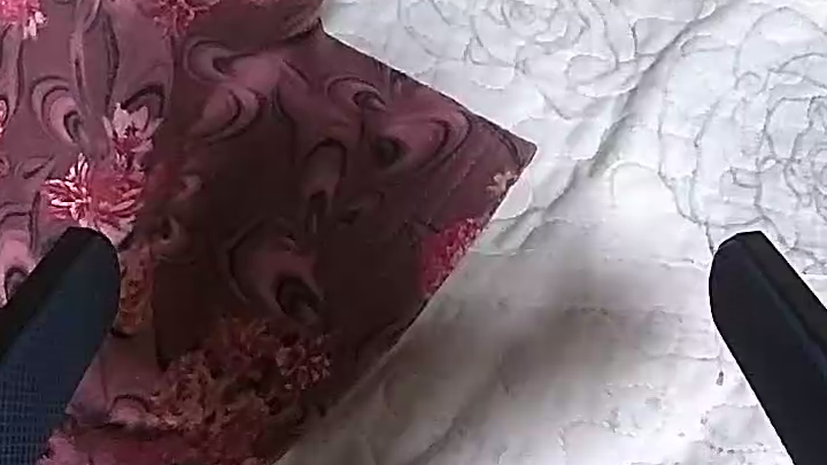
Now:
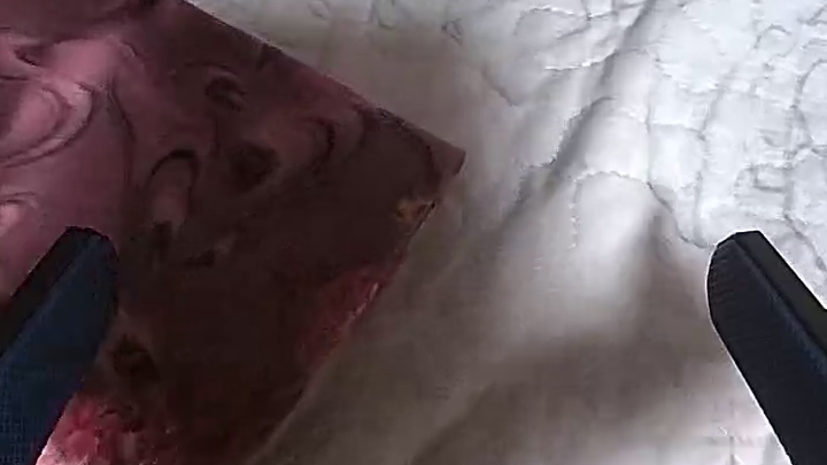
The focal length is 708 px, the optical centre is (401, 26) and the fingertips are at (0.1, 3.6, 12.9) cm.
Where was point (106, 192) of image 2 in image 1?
[271, 169]
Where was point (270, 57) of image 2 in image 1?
[398, 77]
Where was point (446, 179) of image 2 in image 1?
[524, 164]
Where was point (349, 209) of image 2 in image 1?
[457, 183]
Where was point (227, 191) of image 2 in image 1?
[369, 169]
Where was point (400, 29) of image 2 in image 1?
[485, 64]
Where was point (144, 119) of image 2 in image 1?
[303, 117]
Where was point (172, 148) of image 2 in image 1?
[326, 138]
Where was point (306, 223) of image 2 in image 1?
[425, 192]
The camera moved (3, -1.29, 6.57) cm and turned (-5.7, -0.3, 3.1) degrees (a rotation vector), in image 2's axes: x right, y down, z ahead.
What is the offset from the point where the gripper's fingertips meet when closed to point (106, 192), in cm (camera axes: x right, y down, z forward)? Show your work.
Match in image 1: (271, 169)
Lens distortion: too large to triangulate
Depth ≈ 13.6 cm
Right of the camera ≈ -6.2 cm
Down from the camera ≈ 3.5 cm
From the fingertips = (right, down, depth) − fingertips = (-6.2, 3.5, 13.6) − (0.1, 3.6, 12.9) = (-6.3, -0.1, 0.7) cm
If I closed now, would that point be between the fingertips? no
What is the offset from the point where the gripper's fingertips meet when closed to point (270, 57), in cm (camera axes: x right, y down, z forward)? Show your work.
Match in image 1: (398, 77)
Lens distortion: small
Corrected for the turn = (398, 77) rotated by (5.7, 0.3, -3.1) degrees = (403, 6)
Shift in x = 403 − 270 = 133 px
Pixels from centre = 403 − 401 = 2 px
Depth = (focal length × move right − pixels from centre × move ahead) / shift = (708 × 3 − 2 × 6.57) / 133 = (2124 − 13.14) / 133 = 2110.86 / 133 = 15.9 cm
Right of the camera = (x − centre x) × depth / focal length = (270 − 401) × 15.9 / 708 = -2.9 cm
Down from the camera = (y − centre y) × depth / focal length = (57 − 26) × 15.9 / 708 = 0.7 cm
From the fingertips = (right, down, depth) − fingertips = (-2.9, 0.7, 15.9) − (0.1, 3.6, 12.9) = (-3.0, -2.9, 3.0) cm
If I closed now, would that point be between the fingertips? no
